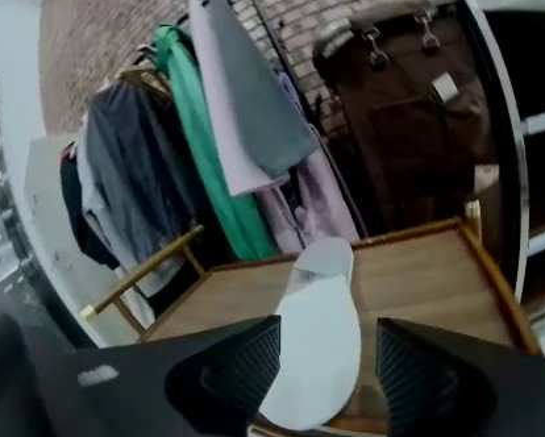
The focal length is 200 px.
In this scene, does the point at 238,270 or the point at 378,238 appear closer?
the point at 378,238

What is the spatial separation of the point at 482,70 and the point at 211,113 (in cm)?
51.2

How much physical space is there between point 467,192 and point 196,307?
24.05 inches

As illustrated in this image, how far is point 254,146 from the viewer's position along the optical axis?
0.366 meters

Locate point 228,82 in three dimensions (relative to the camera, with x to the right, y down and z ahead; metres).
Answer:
(-0.096, -0.256, 0.350)

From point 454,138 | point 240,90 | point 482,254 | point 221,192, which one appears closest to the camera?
point 482,254

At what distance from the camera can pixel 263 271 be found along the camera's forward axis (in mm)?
423

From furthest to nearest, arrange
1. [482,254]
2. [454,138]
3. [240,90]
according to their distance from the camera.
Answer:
1. [240,90]
2. [454,138]
3. [482,254]

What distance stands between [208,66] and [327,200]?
37.5 cm

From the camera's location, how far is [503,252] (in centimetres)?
23.4

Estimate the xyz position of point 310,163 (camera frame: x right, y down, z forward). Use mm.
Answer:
(77, -118, 417)

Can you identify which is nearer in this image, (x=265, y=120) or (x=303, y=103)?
(x=265, y=120)

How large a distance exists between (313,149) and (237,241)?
0.288 metres

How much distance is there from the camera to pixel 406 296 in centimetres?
18.0

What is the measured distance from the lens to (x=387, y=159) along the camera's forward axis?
32.4 cm

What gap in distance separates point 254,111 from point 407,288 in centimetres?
37.3

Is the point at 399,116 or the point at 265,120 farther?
the point at 265,120

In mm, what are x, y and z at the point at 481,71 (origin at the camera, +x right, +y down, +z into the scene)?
(336, -270, 174)

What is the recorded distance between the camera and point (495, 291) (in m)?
0.104

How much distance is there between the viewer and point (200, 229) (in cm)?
64.4

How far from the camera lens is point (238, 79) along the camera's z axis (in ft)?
1.115

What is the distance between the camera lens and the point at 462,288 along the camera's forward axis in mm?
137

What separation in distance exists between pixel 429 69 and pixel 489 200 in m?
0.273
